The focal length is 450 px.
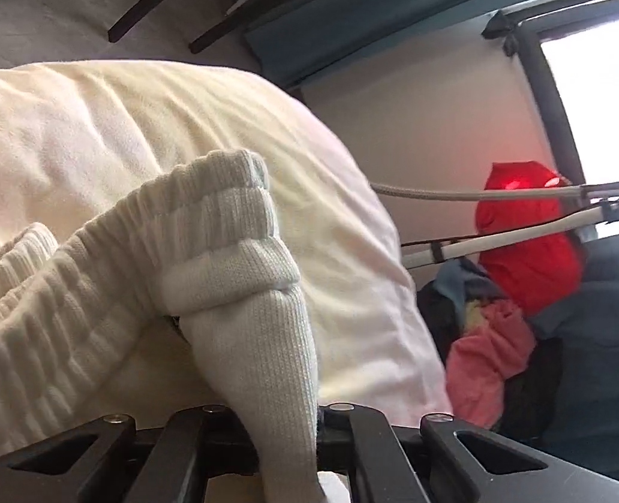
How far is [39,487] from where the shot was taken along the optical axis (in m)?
0.06

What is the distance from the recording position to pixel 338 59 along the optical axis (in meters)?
1.50

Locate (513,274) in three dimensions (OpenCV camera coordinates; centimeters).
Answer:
(55.5, 5.5, 112.8)

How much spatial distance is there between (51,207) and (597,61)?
5.631 ft

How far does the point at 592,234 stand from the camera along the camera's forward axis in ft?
4.15

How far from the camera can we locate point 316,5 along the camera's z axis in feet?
4.50

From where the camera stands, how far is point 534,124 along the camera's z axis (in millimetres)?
1333

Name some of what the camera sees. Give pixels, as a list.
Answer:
- white ribbed garment (45, 318)

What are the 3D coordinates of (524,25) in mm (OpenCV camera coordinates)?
(756, -791, 1285)

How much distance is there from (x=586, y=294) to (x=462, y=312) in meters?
0.48

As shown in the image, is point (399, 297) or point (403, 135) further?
point (403, 135)

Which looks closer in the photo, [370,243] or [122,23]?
[370,243]

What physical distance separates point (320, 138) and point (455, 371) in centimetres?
93.2

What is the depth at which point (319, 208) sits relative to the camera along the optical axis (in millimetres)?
335

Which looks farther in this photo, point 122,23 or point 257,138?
point 122,23

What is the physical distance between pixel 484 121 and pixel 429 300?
65.4cm

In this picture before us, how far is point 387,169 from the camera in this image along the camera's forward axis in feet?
5.28

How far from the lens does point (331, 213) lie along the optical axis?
1.126 ft
